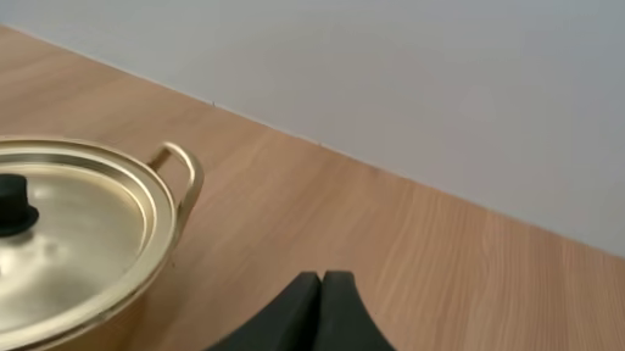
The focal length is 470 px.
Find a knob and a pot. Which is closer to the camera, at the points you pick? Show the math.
Knob: pixel (11, 216), depth: about 24.1 cm
Pot: pixel (87, 222), depth: about 26.9 cm
Comparison: 24.1 < 26.9
Closer: knob
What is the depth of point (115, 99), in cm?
51.9
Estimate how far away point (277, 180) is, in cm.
46.8
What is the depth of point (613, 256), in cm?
49.9
